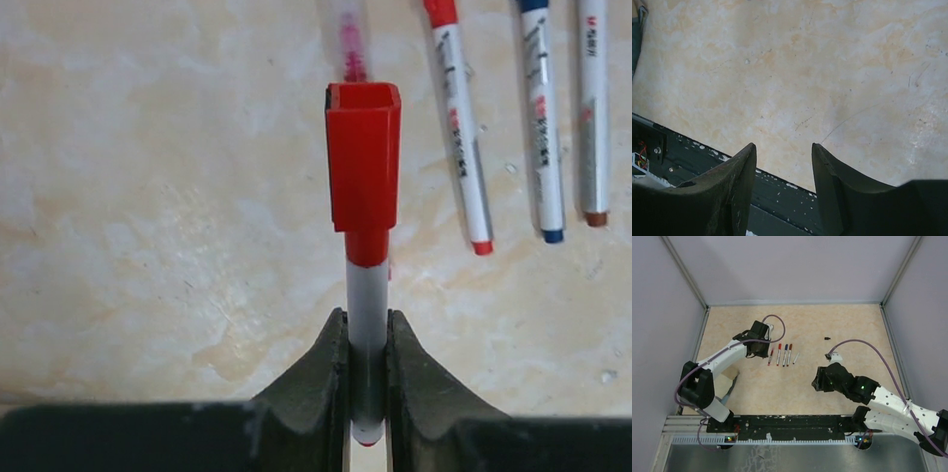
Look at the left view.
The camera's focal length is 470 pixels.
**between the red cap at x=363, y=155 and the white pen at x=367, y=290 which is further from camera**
The white pen is deeper.

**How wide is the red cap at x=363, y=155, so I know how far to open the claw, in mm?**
Best guess: 11mm.

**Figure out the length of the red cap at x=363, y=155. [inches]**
I make the red cap at x=363, y=155 about 1.3in.

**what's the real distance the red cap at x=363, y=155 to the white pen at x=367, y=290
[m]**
Estimated: 0.031m.

